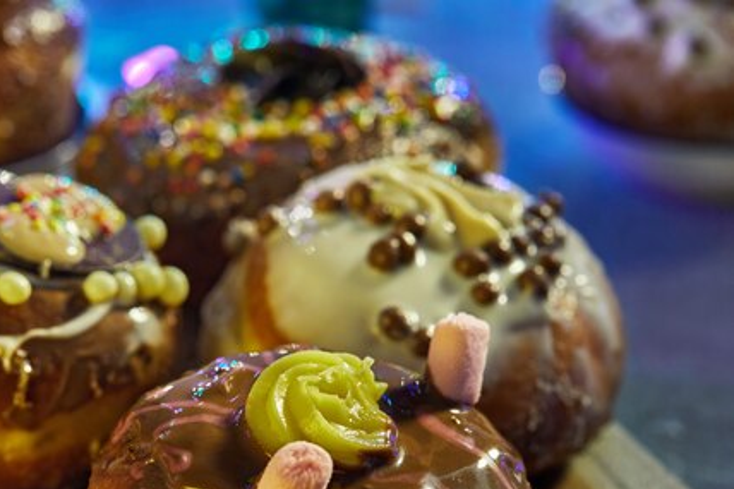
Measured from the camera, the donut with white chocolate pearl at pixel <429, 285> is 0.443 m away.
The picture puts the pink marshmallow at pixel <458, 357> at a depth of 0.389 m.
In this image, the depth of the green icing rosette is roughly 0.375 m.
The camera sees the spot at <235, 332> at a depth of 0.466 m.
